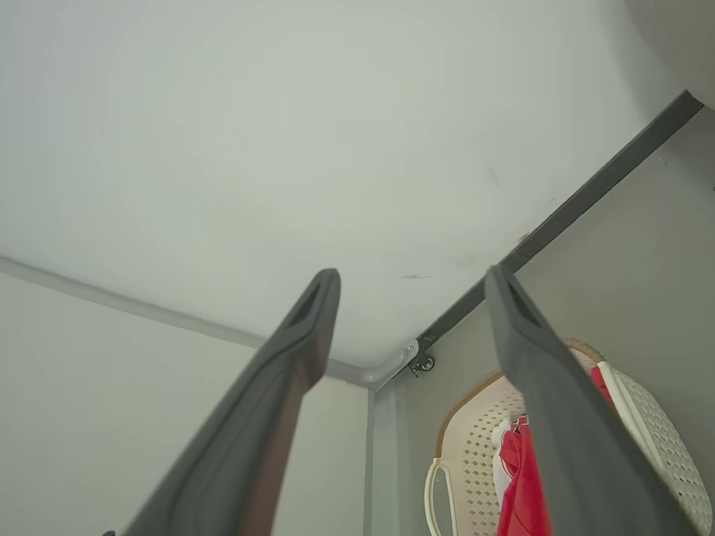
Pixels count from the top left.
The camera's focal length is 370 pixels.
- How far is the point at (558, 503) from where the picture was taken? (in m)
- 0.061m
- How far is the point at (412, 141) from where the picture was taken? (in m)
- 0.542m
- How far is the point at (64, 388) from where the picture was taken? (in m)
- 0.671m
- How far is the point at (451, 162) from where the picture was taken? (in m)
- 0.562m
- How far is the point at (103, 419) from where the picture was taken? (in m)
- 0.666m
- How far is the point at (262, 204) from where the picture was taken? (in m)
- 0.634m
